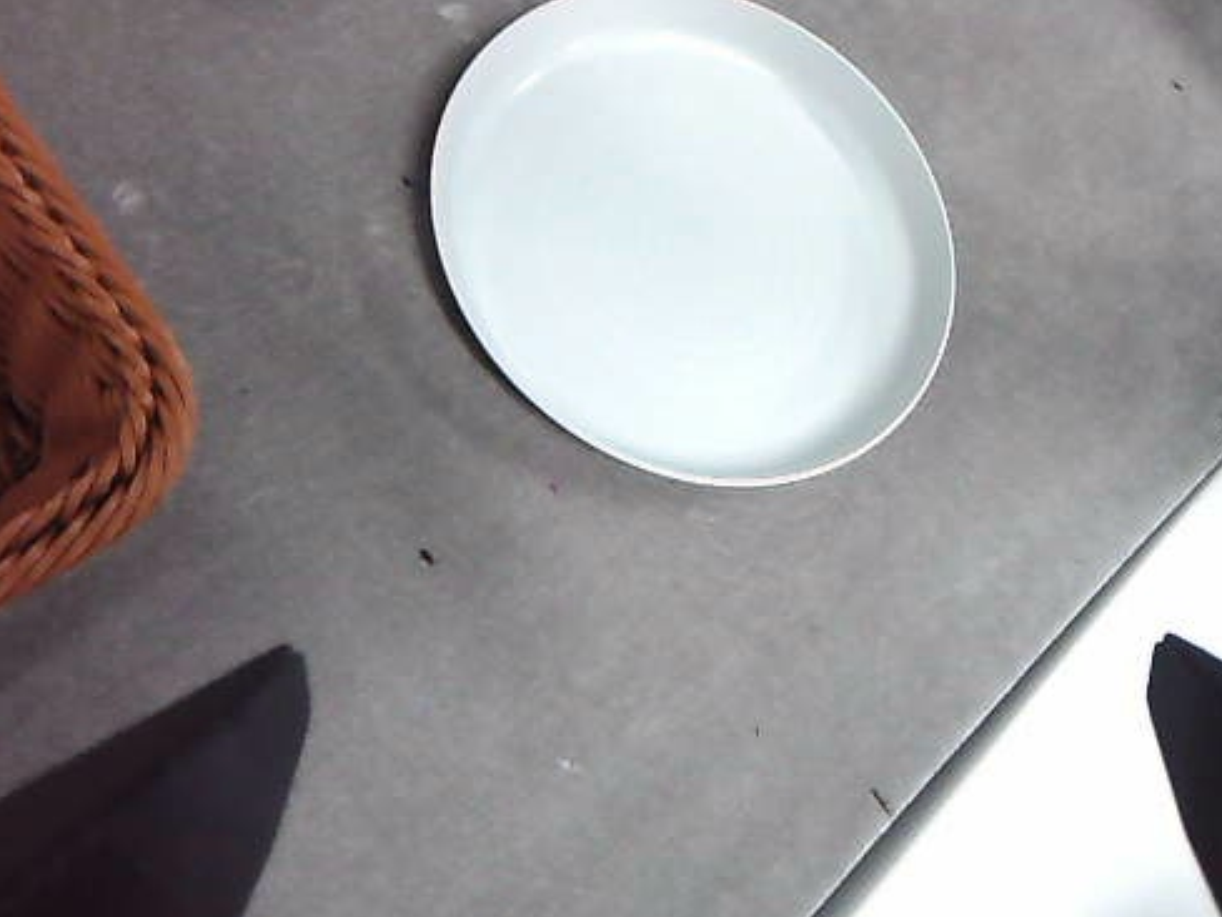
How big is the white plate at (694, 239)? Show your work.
Real size ≈ 18.8 cm
Edges: (497, 38), (890, 431)
Apparent size = √((890 - 497)² + (431 - 38)²) = 556 px
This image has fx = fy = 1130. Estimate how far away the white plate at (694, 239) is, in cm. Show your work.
Distance = focal length × real size / apparent size = 1130 × 18.8 / 556 = 38.2 cm
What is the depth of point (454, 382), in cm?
35.5
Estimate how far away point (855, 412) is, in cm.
39.5
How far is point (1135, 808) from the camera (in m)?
0.394
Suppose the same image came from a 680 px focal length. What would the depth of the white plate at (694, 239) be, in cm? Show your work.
Distance = focal length × real size / apparent size = 680 × 18.8 / 556 = 23.0 cm
